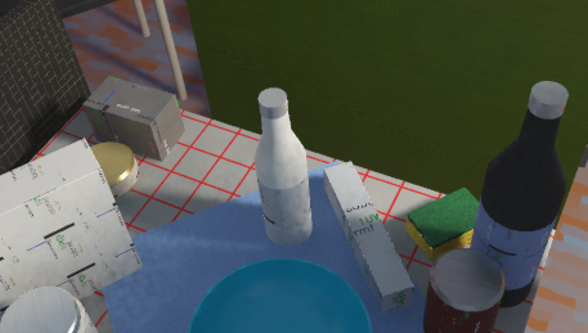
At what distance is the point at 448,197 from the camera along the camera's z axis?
85.8 centimetres

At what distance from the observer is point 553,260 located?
171.7cm

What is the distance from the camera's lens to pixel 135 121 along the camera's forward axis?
928mm

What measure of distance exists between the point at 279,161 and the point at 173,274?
0.218 m

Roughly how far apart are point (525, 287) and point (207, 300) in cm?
35.2

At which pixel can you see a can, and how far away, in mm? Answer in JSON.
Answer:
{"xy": [462, 301], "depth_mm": 678}

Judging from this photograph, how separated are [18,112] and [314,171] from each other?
0.457 meters

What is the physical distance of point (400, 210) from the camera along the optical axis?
0.893 m

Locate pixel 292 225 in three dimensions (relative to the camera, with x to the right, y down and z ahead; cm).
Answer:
(-0.2, 7.2, 83.4)

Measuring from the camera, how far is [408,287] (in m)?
0.770

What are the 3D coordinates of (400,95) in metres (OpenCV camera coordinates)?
(0.184, -0.122, 1.183)

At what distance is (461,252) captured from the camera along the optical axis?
0.715m

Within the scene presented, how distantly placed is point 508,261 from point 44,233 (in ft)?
1.617

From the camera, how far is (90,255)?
79.3 cm

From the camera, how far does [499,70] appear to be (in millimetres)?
1048
